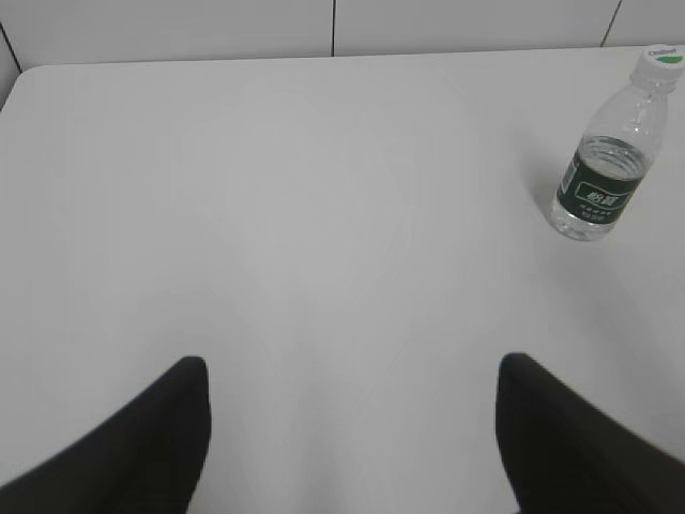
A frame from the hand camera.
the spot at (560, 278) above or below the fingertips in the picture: Above
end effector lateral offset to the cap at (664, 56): Right 239 mm
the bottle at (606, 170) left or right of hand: Right
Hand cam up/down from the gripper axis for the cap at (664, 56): Up
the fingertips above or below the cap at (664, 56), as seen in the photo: Below
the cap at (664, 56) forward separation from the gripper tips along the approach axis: 328 mm
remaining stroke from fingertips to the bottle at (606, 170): 336 mm
